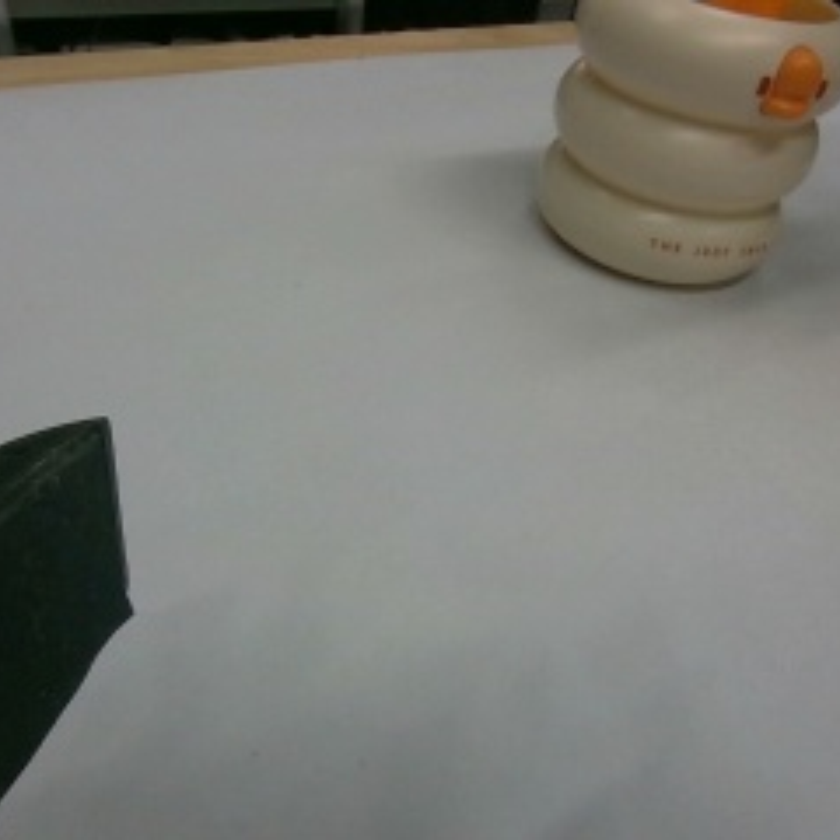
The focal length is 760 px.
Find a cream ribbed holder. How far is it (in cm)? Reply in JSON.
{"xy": [698, 85], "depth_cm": 25.1}
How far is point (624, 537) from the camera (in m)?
0.207
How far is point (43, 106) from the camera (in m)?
0.348
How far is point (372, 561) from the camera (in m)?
0.190
